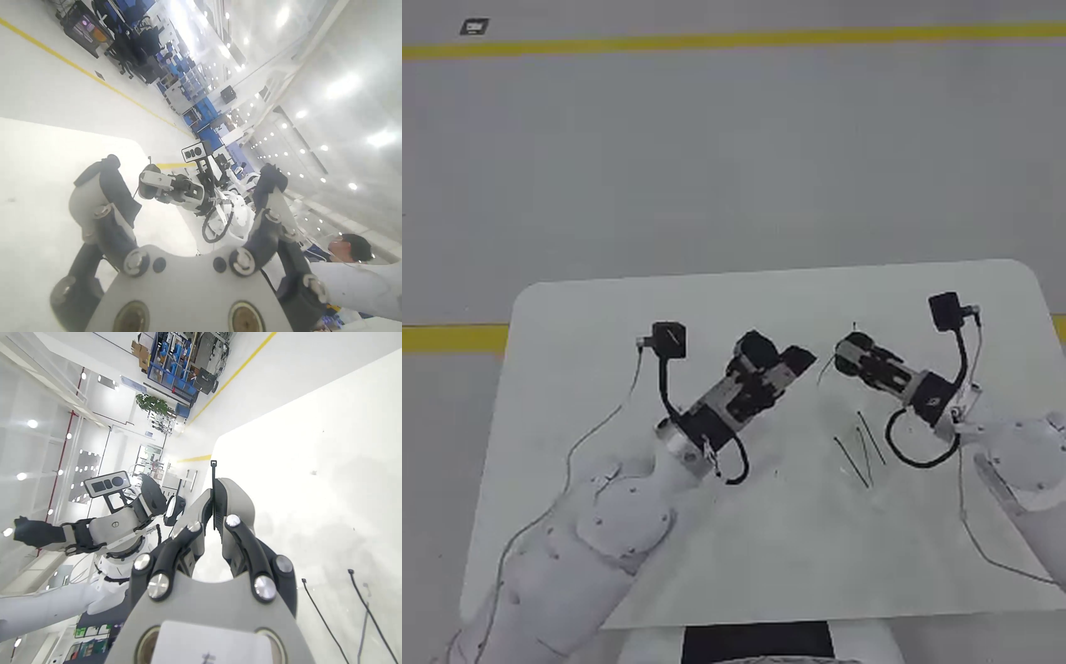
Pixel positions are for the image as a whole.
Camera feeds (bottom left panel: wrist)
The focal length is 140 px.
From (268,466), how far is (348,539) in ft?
0.683

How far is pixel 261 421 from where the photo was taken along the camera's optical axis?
16.55 inches

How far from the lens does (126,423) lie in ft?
18.946

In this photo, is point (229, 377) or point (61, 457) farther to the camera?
point (61, 457)

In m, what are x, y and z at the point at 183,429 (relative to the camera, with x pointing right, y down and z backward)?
(-1.148, -2.188, -5.318)

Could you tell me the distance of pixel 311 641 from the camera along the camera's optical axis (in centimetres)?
19.8

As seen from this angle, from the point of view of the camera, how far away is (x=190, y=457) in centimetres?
368.9

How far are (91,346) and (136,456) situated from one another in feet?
11.015

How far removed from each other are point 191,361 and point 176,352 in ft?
2.853

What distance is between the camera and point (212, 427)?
111.10 inches

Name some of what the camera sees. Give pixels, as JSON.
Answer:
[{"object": "zip tie", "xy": [213, 475]}]

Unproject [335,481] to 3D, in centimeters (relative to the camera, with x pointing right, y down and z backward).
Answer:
(19.4, -1.0, -22.2)

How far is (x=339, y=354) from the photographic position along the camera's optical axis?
0.951 m

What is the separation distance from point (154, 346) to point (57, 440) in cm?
496.9

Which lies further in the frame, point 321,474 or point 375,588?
point 321,474

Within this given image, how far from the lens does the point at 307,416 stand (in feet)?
0.960

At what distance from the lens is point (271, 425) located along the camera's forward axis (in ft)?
1.248

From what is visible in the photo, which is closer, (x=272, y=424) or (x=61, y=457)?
(x=272, y=424)
